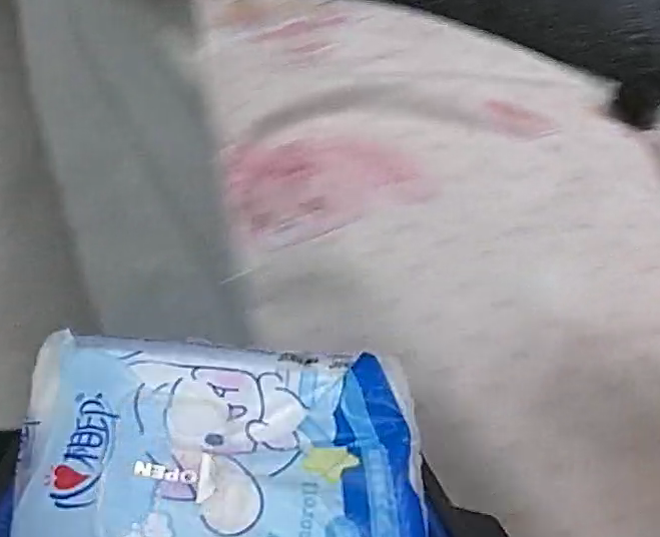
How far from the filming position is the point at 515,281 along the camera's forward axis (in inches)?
6.61

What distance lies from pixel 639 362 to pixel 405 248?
2.95 inches

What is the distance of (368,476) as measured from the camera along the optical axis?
9.5cm

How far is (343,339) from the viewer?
0.170m

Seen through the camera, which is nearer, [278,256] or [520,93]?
[278,256]

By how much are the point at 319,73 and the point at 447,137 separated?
5.3 centimetres

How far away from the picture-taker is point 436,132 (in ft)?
0.678

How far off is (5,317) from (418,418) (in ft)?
1.953

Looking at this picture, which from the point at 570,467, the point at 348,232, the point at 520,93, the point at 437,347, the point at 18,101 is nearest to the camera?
the point at 570,467

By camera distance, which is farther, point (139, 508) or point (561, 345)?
point (561, 345)

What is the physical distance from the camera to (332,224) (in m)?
0.186

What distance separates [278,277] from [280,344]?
2.1cm

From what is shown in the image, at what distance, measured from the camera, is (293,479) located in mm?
93

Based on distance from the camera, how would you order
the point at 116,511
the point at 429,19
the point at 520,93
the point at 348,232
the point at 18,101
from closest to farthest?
the point at 116,511 < the point at 348,232 < the point at 520,93 < the point at 429,19 < the point at 18,101

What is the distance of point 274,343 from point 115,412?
0.294 feet

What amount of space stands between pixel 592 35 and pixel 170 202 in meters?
0.220

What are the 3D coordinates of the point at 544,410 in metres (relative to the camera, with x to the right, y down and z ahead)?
(0.054, 0.034, 0.145)

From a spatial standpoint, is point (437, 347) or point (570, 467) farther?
point (437, 347)

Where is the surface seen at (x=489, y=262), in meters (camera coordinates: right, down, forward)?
(0.046, -0.002, 0.172)

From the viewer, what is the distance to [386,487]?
0.309 feet

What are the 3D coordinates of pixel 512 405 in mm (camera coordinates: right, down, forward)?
(46, 33, 146)

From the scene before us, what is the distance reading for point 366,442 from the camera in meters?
0.100

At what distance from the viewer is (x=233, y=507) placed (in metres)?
0.088
